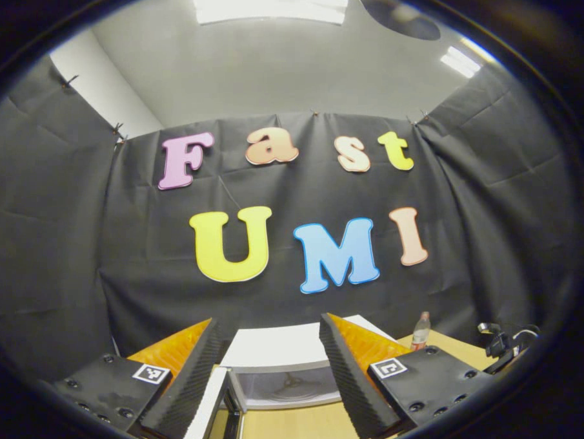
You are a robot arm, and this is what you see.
Query: I wonder if the microwave located at (273, 344) is further away from the camera than the point at (266, 121).
Result: No
Query: What's the spatial distance between the bottle located at (420, 331) and the microwave located at (273, 344)?
Result: 21.3 inches
Query: I'd like to know which is nearer the camera: the bottle located at (420, 331) or the point at (419, 162).
Result: The bottle located at (420, 331)
Query: What's the z-distance of the point at (283, 291) from the camera?
Result: 30.2 inches
Query: Where along the depth axis is the point at (234, 265), counting from the camera?
Result: 30.2 inches
Query: Could you estimate how far the point at (191, 202) is from the camera?
Result: 33.1 inches
Query: Depth estimate for the point at (377, 244), please.
Result: 34.7 inches
Query: Find the distance between the point at (275, 110) and the camera.
Result: 87.7 inches
